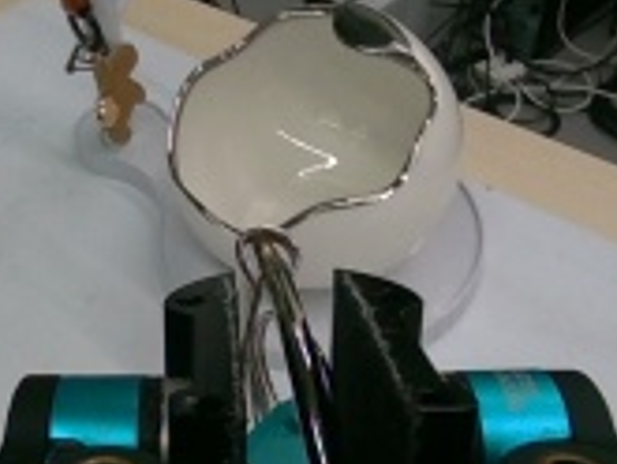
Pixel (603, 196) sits 492 mm from the camera.
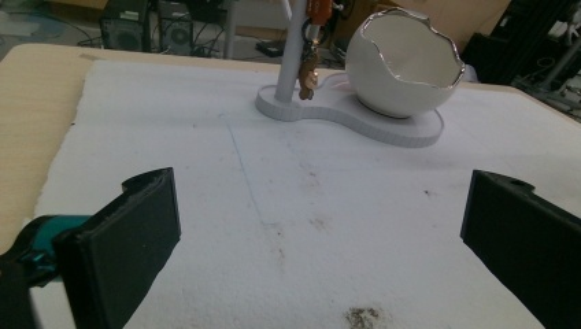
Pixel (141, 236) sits 68 mm from the camera.
